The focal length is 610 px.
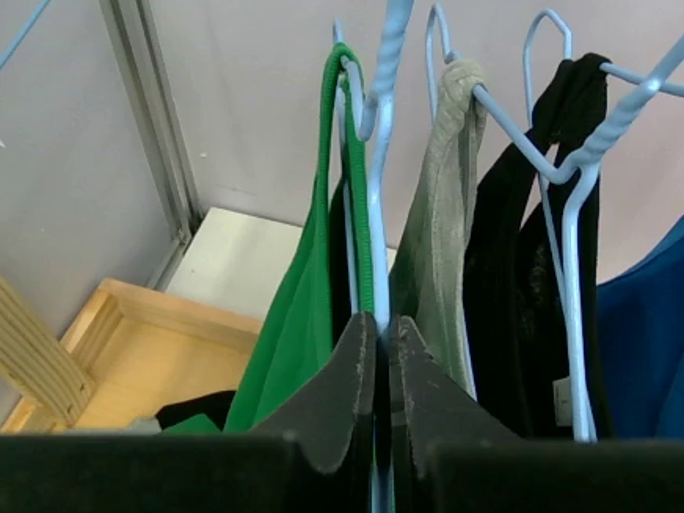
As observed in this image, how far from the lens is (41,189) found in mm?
524

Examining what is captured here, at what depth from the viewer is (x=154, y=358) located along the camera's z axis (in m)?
0.65

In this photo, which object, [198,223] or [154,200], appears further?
[198,223]

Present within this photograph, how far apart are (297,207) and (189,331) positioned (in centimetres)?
19.1

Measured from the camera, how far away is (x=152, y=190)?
2.311 ft

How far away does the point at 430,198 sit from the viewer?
0.26 metres

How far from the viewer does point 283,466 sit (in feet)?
0.11

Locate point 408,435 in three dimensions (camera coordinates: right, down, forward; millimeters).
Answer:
(9, 23, 78)

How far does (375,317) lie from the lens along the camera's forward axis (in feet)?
0.45

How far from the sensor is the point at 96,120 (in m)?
0.57

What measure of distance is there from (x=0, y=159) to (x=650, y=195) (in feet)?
1.82

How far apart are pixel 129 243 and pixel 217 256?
0.10m

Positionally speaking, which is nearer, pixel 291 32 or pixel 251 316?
pixel 291 32

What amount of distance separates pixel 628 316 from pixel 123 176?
505 millimetres

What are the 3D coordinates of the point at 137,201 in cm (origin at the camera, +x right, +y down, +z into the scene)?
(-22.1, -6.0, 68.6)

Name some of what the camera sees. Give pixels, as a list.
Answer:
- light-blue wire hanger [396, 35]

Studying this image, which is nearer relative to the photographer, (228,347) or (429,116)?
(429,116)

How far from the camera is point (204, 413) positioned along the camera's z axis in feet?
1.92
